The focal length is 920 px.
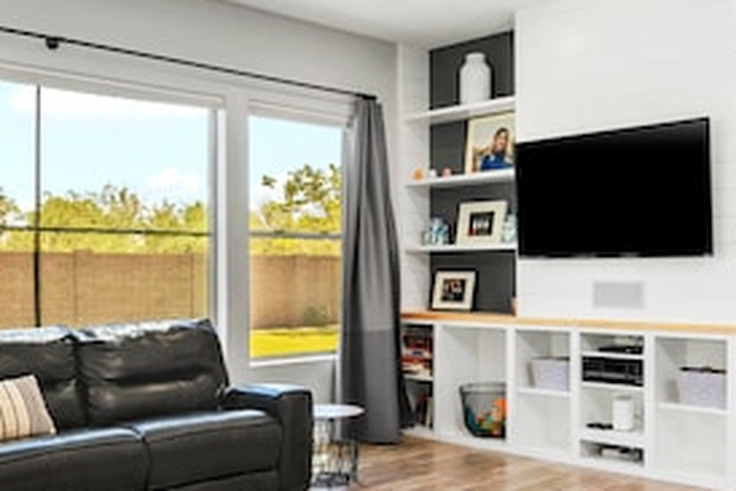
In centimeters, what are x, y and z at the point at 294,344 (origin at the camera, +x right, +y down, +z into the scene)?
(-52, 70, 634)

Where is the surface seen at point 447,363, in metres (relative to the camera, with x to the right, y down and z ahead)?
(0.56, 0.85, 6.49)

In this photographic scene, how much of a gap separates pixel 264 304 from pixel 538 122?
2.15 m

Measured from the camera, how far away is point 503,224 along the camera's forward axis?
21.3 feet

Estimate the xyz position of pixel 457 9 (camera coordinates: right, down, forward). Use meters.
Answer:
(0.58, -1.51, 6.11)

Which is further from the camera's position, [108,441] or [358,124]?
[358,124]

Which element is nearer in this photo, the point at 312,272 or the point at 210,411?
the point at 210,411

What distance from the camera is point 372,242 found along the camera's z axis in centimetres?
645

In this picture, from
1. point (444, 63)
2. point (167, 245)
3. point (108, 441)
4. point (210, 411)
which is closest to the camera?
point (108, 441)

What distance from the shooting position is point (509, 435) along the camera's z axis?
232 inches

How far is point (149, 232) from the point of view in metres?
5.60

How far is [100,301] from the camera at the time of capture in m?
5.33

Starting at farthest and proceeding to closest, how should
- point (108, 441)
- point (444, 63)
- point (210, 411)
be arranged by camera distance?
point (444, 63)
point (210, 411)
point (108, 441)

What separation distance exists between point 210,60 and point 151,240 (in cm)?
117

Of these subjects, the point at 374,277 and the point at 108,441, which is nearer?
the point at 108,441

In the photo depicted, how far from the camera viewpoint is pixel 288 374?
6211 mm

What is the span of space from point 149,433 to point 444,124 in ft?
12.5

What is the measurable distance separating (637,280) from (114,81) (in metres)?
3.27

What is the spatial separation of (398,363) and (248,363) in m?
1.12

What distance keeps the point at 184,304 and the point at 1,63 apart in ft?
5.78

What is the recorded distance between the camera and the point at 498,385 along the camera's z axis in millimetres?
6300

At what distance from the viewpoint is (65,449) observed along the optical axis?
12.3ft

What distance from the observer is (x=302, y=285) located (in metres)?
6.42
